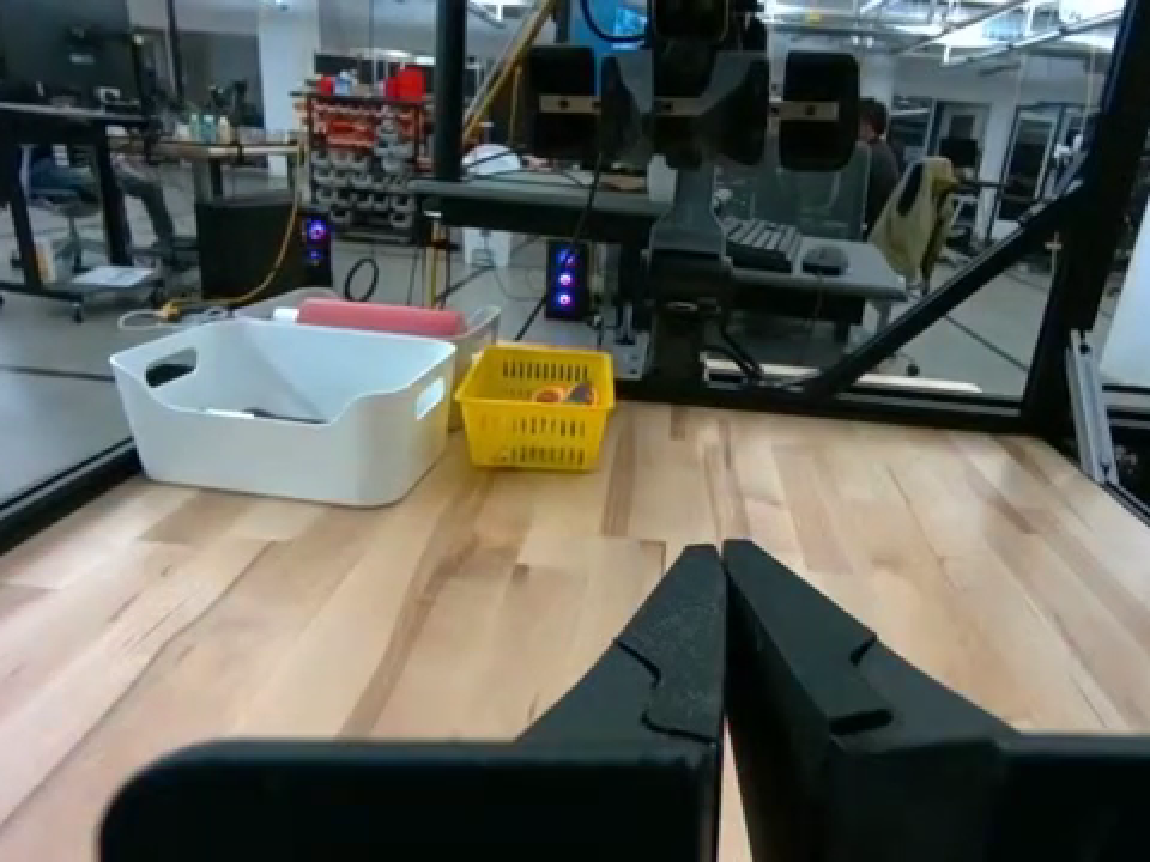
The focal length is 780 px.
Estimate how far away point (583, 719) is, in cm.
6.1
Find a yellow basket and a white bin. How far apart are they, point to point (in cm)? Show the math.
Yellow basket: pixel (523, 432), depth ≈ 56.7 cm
White bin: pixel (327, 379), depth ≈ 61.0 cm
Gap across the image ≈ 16.7 cm
Depth gap = 61.0 - 56.7 = 4.3 cm
Straight-line distance = √(gap across the image² + depth gap²) = √(16.7² + 4.3²) = 17.2 cm
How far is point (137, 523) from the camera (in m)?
0.462
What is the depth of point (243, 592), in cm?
40.7
